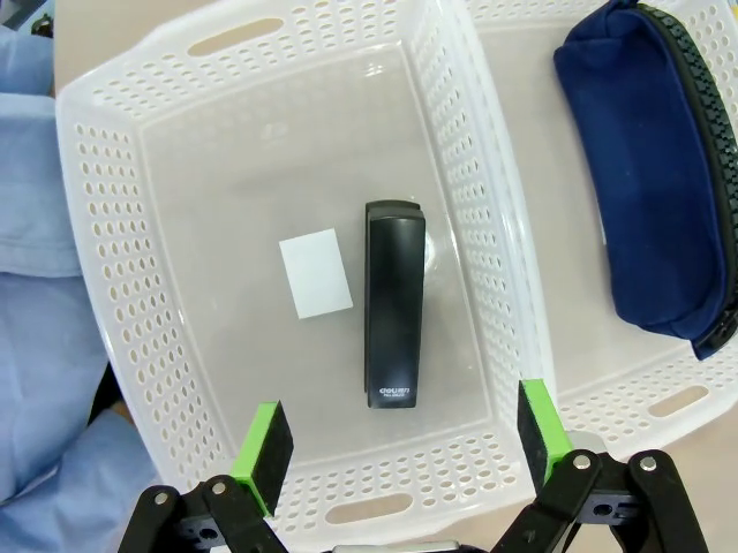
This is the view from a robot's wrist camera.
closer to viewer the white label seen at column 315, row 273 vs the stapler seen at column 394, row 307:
the stapler
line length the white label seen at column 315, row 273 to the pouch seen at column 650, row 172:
8.4 inches
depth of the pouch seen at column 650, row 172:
7.9 inches
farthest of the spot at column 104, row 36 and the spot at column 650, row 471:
the spot at column 104, row 36
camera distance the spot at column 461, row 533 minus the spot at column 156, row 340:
2.7 inches
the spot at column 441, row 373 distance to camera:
10.5 inches
